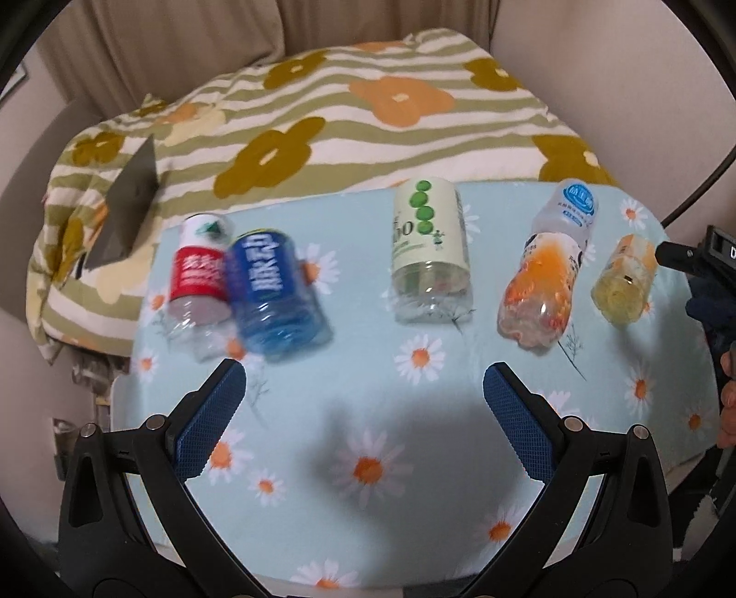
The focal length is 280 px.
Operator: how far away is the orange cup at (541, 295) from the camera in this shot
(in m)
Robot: Its depth is about 0.176 m.
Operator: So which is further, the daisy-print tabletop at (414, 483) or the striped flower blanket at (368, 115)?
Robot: That would be the striped flower blanket.
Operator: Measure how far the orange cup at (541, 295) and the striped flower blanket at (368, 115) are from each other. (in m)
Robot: Looks like 0.629 m.
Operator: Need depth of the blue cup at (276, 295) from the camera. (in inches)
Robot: Maybe 7.6 in.
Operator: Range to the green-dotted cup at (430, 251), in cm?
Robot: Depth: 19.3 cm.
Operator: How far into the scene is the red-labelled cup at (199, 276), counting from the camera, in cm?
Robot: I'd say 20.8 cm.
